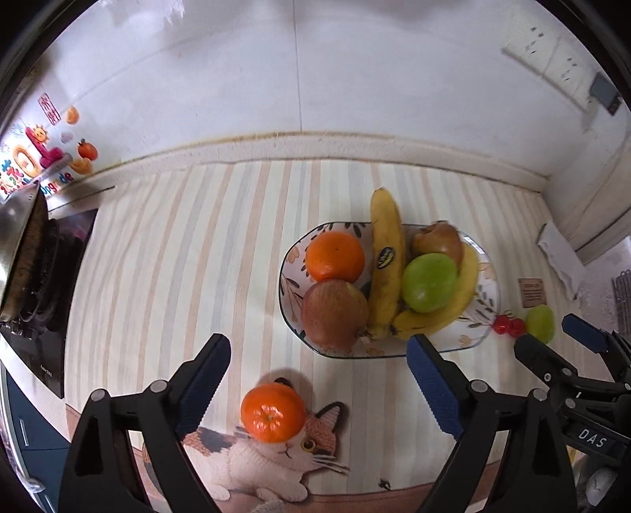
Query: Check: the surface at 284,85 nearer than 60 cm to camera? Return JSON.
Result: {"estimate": true}
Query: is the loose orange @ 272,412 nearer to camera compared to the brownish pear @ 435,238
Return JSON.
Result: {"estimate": true}
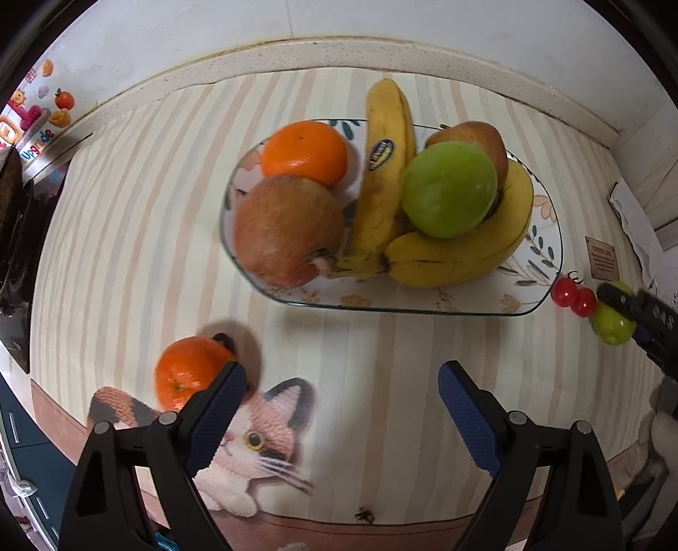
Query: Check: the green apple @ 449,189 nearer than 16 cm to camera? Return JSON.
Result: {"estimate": true}
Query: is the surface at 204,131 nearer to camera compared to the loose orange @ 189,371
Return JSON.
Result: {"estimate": false}
